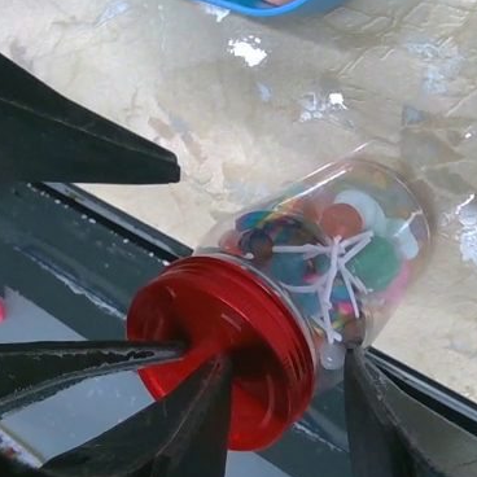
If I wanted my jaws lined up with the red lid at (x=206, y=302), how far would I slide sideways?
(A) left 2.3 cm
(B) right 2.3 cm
A
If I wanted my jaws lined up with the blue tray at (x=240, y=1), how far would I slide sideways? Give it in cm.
Left 2.0 cm
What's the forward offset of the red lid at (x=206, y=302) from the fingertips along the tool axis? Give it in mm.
9 mm
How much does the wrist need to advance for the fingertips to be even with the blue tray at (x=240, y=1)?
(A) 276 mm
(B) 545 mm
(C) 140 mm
C
